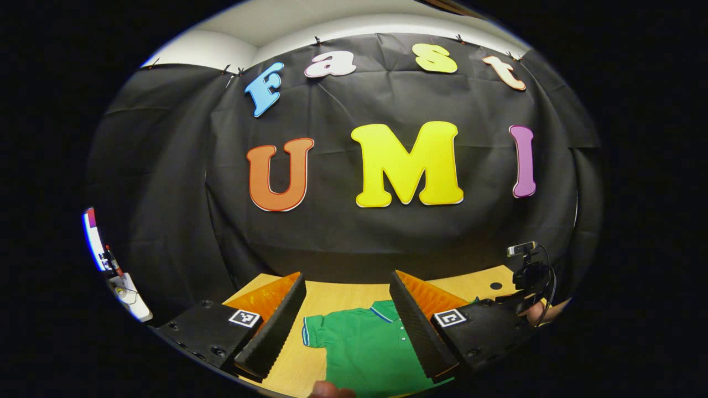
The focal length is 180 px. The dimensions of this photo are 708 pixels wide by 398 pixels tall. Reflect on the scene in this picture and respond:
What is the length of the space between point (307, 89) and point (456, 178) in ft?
2.413

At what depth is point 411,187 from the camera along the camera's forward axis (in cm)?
54.5

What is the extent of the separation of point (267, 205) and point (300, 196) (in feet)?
0.491

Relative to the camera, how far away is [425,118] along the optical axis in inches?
20.59

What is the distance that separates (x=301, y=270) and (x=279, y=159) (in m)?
0.508

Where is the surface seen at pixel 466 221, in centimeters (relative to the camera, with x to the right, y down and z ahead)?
(38.8, 7.8, 51.3)

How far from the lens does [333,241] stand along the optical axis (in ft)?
1.957

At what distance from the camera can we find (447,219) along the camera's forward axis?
0.525 metres

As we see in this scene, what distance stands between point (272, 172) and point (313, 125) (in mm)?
267

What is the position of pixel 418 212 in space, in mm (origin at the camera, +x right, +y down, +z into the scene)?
(216, 40, 546)

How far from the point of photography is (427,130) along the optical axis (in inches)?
20.45

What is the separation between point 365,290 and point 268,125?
0.872 metres

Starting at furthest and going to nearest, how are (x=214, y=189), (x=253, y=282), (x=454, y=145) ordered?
(x=214, y=189) → (x=253, y=282) → (x=454, y=145)

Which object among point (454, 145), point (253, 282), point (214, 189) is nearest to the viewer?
point (454, 145)

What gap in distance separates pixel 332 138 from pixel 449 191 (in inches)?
17.96

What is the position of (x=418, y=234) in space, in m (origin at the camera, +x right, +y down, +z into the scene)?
(0.219, 0.124, 0.551)

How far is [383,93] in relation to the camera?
0.558 metres

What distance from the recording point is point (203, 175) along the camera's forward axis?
647 mm

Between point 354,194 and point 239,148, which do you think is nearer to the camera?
point 354,194

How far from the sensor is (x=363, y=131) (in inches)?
22.30

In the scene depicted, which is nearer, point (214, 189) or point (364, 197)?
point (364, 197)

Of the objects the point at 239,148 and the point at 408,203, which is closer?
the point at 408,203

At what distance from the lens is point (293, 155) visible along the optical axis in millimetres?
624
